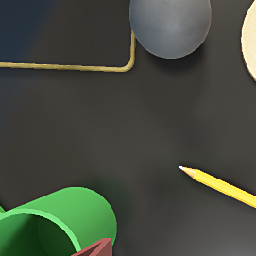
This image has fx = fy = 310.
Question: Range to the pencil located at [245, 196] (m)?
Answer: 0.223m, roughly.

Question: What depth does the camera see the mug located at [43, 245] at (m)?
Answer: Approximately 0.260m.

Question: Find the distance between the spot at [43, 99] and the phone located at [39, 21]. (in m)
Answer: About 0.060m, straight-line.

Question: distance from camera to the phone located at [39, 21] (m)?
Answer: Approximately 0.261m.

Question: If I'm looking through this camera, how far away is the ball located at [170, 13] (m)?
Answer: It's roughly 0.192m from the lens.

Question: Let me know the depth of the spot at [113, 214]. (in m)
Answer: The camera is 0.251m from the spot at [113, 214].

